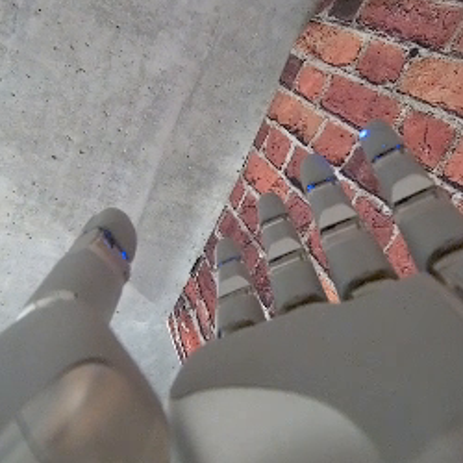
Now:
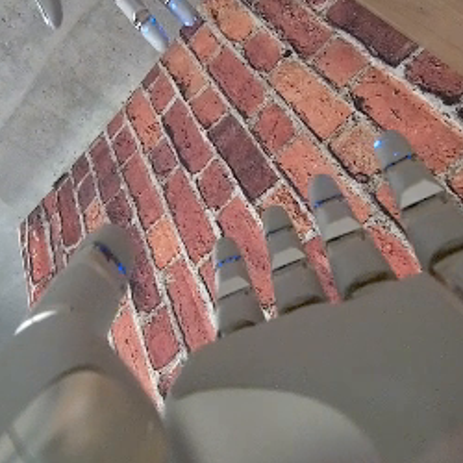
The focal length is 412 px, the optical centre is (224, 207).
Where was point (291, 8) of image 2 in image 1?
[402, 4]
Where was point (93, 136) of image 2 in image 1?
[218, 212]
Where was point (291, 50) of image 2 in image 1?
[417, 48]
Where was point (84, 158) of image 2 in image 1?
[214, 236]
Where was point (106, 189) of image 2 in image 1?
[244, 262]
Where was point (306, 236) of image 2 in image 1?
out of view
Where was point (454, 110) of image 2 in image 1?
out of view
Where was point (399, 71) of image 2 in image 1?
out of view
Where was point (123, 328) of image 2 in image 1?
hidden
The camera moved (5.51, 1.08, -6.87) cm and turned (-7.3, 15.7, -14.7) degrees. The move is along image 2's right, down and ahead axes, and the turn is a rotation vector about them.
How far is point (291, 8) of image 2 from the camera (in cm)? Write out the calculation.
Match in image 1: (402, 4)
Lens distortion: small, but non-square pixels can throw off triangulation
Estimated depth ≈ 74.6 cm
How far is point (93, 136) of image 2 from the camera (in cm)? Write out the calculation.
Match in image 1: (218, 212)
Lens distortion: small, but non-square pixels can throw off triangulation
Estimated depth ≈ 103.8 cm
